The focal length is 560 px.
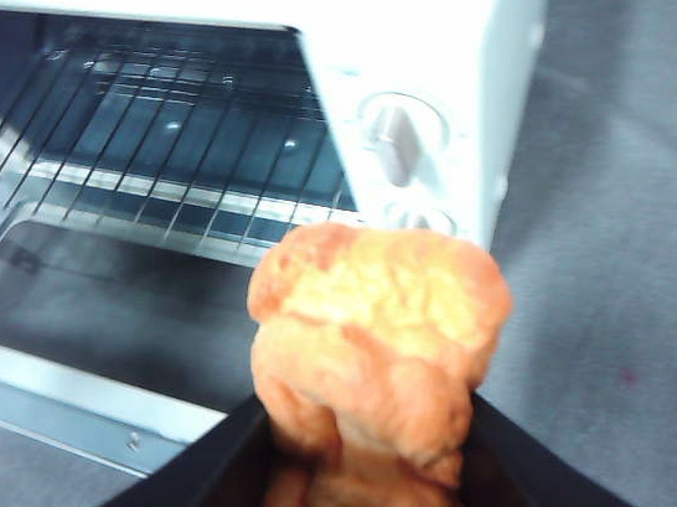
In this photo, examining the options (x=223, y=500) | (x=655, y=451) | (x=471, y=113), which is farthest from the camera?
(x=655, y=451)

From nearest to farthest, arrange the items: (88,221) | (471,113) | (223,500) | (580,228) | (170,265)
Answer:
(223,500)
(471,113)
(580,228)
(170,265)
(88,221)

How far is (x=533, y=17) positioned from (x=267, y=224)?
216 mm

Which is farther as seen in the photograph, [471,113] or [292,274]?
[471,113]

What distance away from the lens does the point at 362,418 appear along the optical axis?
0.092 metres

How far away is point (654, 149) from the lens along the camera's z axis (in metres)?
0.378

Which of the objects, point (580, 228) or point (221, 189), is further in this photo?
point (221, 189)

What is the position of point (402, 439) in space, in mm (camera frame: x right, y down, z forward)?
(11, 31, 91)

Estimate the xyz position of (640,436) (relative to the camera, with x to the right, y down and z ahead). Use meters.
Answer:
(0.161, 0.098, 0.291)

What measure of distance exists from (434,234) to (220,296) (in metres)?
0.301

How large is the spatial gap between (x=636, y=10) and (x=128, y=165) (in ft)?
1.386

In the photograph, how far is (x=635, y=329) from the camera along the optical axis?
1.049ft

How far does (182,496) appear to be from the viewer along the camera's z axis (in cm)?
7.8

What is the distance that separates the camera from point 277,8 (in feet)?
0.663

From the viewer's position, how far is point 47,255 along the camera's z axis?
0.442m

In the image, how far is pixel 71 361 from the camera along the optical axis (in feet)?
1.281

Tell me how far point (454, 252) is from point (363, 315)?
2.1 cm

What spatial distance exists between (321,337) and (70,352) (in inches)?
13.95

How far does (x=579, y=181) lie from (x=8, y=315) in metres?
0.420

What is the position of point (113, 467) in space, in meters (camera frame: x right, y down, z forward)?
(-0.136, 0.130, 0.344)

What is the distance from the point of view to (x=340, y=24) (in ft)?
0.650

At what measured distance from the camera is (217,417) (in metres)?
0.309
